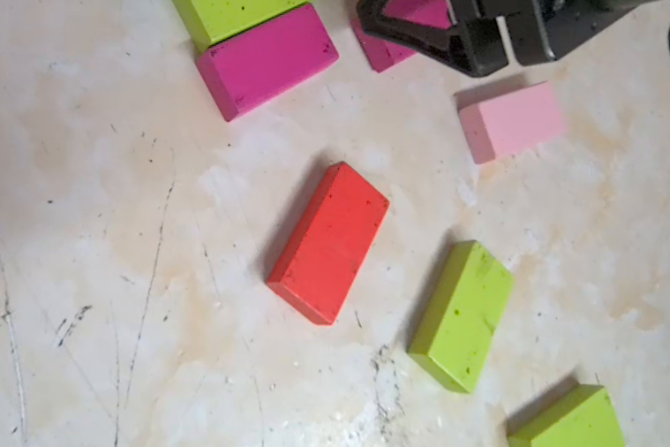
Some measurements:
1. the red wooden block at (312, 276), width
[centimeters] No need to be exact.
It measures about 3 centimeters.
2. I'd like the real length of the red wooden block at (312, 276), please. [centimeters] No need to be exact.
I'd guess 6 centimeters.
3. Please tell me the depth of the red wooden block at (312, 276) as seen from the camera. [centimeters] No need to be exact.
I'd estimate 24 centimeters.
